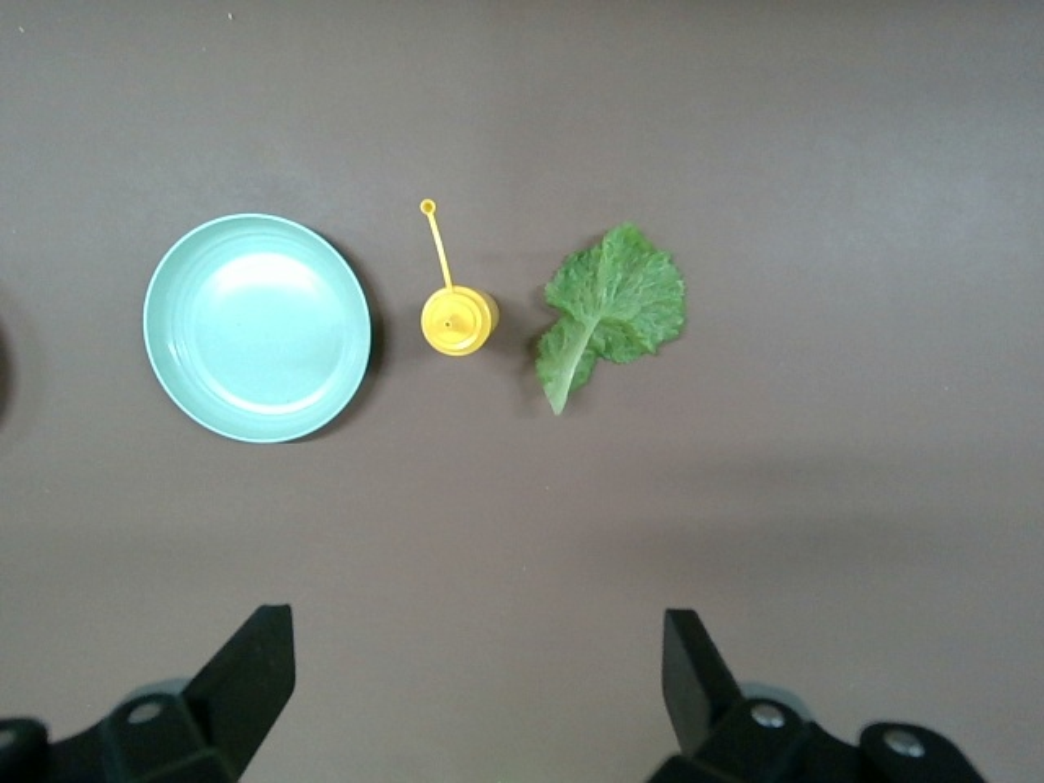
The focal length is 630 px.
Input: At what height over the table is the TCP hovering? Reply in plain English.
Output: The drop is 0.420 m.
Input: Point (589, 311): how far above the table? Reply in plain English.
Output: It's 0.023 m up.
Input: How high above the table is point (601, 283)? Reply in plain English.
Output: It's 0.020 m up.
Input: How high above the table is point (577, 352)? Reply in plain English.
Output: It's 0.033 m up.
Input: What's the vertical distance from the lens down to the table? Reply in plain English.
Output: It's 0.573 m up.
